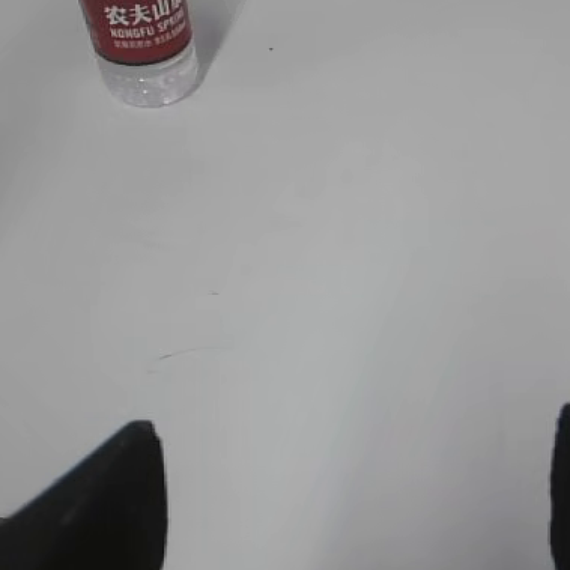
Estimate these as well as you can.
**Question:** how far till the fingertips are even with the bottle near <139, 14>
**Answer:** approx. 36.4 cm

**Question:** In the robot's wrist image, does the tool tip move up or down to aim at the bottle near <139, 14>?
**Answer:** up

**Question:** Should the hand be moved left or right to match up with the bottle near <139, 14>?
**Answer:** left

